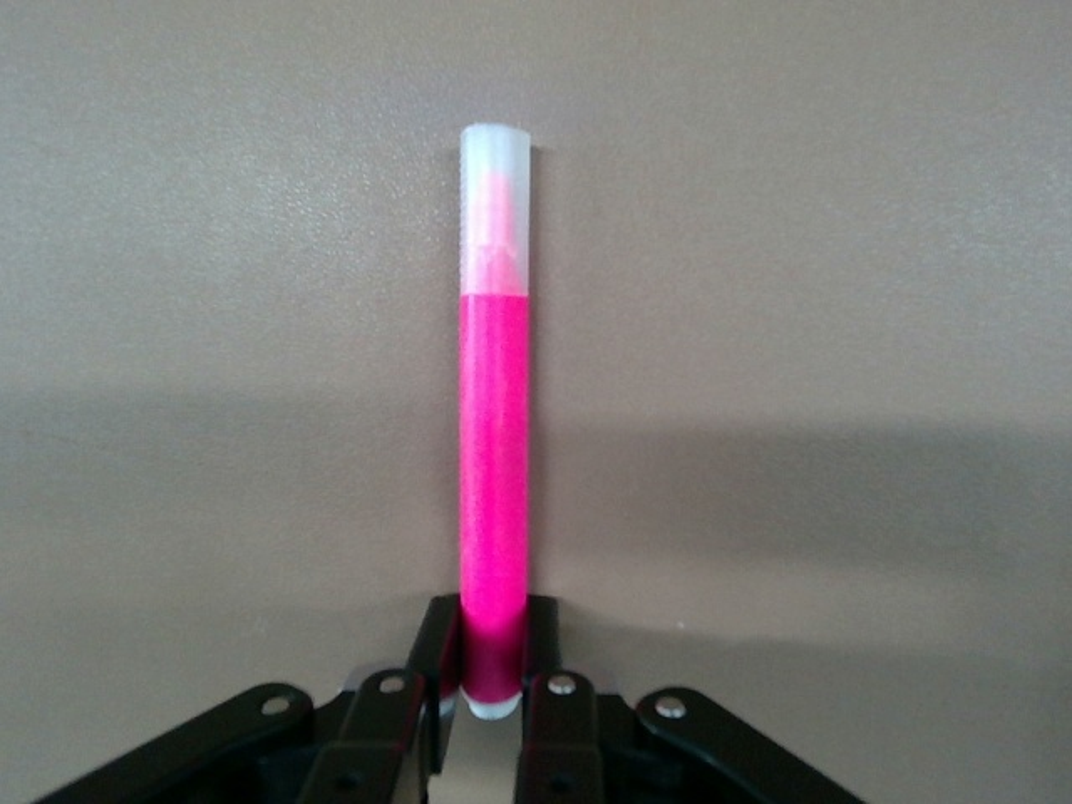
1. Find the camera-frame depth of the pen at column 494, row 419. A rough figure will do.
About 14 centimeters.
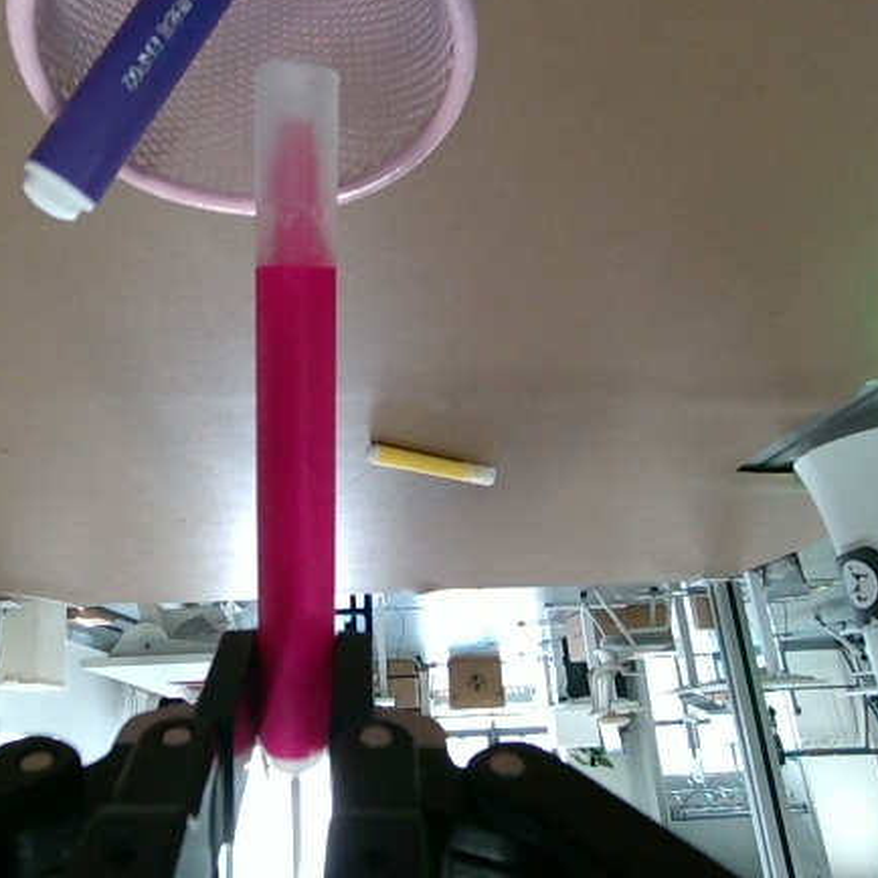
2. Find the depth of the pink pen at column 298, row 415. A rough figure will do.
About 14 centimeters.
